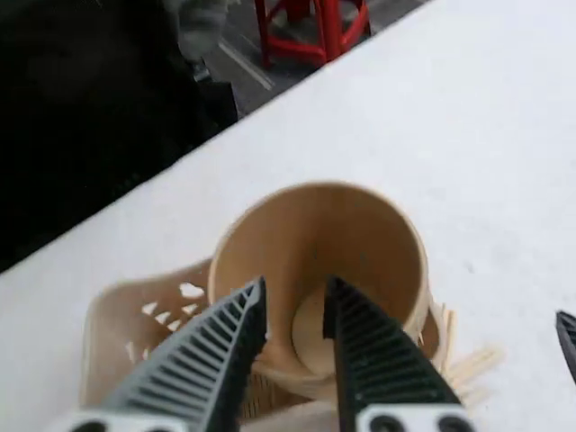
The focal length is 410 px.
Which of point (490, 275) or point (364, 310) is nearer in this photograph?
point (364, 310)

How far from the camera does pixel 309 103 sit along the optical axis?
36.7 cm

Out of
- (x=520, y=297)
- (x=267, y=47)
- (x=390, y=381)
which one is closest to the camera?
(x=390, y=381)

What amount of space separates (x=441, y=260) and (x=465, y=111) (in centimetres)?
13.3

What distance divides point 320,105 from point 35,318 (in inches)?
11.57

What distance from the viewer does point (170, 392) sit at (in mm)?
88

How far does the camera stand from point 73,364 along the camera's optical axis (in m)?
0.308

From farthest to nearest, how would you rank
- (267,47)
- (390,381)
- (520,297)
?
(267,47) → (520,297) → (390,381)

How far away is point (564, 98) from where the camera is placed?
33.8cm

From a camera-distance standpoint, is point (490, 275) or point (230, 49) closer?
point (490, 275)

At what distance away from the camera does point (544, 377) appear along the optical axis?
10.55 inches

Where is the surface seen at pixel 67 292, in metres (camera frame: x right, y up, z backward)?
(-0.169, -0.065, -0.329)

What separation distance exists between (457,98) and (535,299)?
17.2 cm

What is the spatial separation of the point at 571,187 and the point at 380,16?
44.93 inches

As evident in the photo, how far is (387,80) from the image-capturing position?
14.43 inches

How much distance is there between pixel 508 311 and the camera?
285 mm

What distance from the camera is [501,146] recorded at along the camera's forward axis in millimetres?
330

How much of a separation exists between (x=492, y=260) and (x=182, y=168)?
10.13 inches

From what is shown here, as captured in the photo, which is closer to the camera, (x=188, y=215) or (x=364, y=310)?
(x=364, y=310)

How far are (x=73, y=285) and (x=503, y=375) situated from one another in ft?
1.060

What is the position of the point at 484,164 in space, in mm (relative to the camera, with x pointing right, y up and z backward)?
(163, 37, -326)

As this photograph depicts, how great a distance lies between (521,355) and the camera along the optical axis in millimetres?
274

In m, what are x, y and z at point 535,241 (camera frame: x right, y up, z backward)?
(0.187, -0.023, -0.299)
